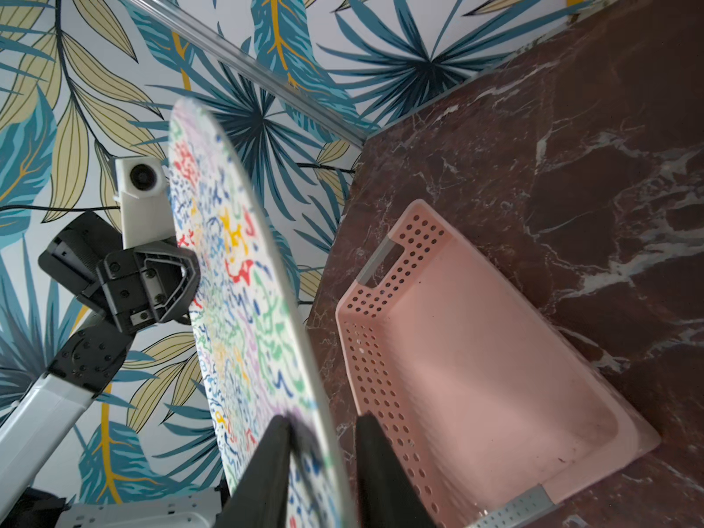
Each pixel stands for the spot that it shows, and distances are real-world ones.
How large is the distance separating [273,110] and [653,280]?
74.9 centimetres

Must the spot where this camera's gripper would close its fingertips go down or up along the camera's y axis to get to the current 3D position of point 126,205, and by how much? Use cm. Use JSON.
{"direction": "up", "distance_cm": 9.8}

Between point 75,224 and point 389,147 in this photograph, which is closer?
point 75,224

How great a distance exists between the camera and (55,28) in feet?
1.649

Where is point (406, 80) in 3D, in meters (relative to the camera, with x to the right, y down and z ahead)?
(0.106, -0.345, 0.605)

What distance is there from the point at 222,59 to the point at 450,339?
2.413ft

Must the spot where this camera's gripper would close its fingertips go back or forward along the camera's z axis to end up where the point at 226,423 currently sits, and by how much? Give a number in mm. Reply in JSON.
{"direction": "forward", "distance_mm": 125}

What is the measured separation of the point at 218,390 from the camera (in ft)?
0.748

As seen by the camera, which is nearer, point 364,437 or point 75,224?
point 364,437

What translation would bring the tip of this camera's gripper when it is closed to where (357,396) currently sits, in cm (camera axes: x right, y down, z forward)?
(1.4, 10.1, 27.3)

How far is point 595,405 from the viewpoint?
0.857 feet

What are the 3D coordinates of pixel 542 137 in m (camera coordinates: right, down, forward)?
(0.226, -0.142, 0.381)

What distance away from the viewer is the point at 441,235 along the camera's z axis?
1.424 ft

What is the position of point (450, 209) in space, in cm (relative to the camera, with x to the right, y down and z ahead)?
(14.5, -7.7, 46.4)

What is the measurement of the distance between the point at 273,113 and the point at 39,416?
69.4 cm

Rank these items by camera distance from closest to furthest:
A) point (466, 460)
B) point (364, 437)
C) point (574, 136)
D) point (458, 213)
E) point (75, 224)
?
point (364, 437), point (75, 224), point (466, 460), point (574, 136), point (458, 213)

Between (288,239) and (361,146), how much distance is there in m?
0.329

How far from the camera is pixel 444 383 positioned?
0.377 meters

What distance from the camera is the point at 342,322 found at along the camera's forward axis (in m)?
0.464

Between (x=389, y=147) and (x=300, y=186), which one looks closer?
(x=389, y=147)

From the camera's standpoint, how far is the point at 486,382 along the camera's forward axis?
33.7 cm

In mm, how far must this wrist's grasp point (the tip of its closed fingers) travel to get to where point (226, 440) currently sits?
174

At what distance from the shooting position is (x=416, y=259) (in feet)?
1.474

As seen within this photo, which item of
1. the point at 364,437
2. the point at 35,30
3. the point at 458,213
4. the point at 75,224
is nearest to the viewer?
the point at 364,437

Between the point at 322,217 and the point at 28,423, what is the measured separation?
66.5 centimetres

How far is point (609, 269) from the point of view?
0.288 metres

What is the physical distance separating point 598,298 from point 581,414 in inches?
3.69
